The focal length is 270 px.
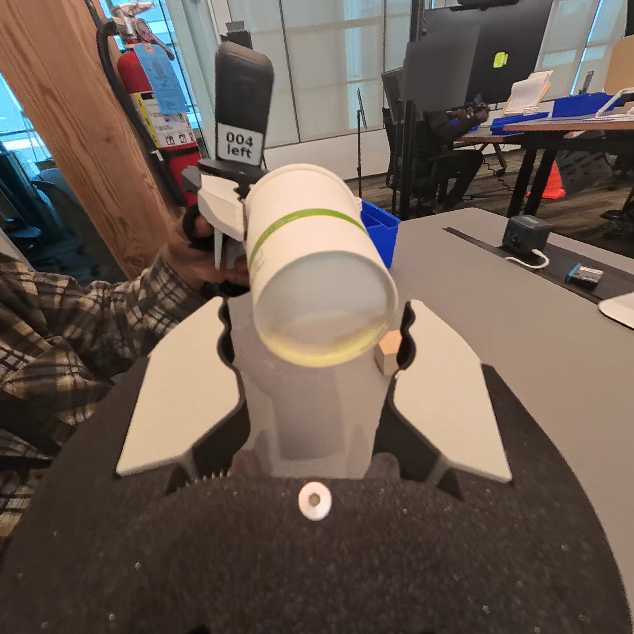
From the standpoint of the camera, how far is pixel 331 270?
0.347ft

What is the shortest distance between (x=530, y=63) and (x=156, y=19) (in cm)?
479.8

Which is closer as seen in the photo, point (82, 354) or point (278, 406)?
point (278, 406)

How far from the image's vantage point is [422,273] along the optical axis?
0.540 metres

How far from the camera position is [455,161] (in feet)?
7.340

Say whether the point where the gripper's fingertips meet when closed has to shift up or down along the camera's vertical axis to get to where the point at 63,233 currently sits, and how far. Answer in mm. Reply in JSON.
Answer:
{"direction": "up", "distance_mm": 1011}

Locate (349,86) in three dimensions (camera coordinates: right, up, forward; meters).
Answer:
(0.525, 3.721, 4.291)

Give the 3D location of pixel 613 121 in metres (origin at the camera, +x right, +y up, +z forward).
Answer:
(1.427, 0.941, 1.279)

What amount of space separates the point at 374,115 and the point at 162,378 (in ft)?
19.018

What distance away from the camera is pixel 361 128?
15.279 ft

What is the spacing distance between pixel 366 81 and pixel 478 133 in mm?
3071

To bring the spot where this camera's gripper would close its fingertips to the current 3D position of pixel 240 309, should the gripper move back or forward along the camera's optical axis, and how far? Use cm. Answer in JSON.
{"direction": "forward", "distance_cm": 37.2}

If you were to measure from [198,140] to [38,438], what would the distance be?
4210mm

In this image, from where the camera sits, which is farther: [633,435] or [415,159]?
[415,159]

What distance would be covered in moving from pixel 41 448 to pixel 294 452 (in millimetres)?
241

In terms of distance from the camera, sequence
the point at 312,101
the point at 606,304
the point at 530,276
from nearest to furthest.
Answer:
the point at 606,304 < the point at 530,276 < the point at 312,101

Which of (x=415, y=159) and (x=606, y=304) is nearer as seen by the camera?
(x=606, y=304)

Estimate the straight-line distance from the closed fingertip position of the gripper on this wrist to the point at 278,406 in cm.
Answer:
22.4

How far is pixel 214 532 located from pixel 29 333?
38.9 cm

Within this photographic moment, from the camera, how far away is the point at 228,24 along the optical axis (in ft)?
8.162

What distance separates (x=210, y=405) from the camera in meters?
0.071

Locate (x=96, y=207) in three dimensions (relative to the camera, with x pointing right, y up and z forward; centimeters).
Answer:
(-52.3, 25.9, 63.0)

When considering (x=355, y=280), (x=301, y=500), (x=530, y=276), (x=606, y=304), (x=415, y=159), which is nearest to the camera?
(x=301, y=500)

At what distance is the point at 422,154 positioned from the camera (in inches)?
86.27

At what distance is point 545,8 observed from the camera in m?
3.210

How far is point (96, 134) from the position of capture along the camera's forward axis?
1.829 ft

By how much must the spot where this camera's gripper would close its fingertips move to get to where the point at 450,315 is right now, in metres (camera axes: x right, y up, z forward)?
(0.213, -0.006, 0.281)
